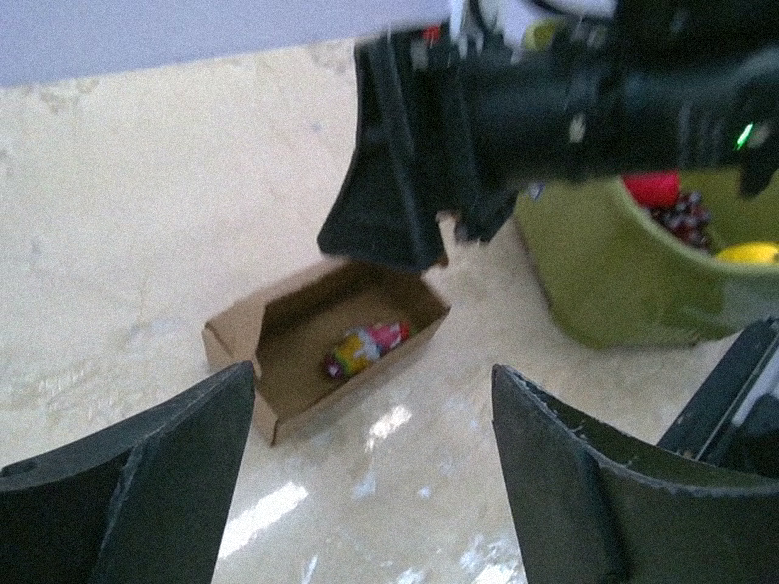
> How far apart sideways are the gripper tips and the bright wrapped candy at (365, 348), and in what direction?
left 1.7 centimeters
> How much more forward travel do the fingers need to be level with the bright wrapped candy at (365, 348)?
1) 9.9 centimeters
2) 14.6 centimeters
2
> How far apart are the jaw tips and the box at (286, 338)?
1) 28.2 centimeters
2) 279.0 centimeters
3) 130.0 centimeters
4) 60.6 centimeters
1
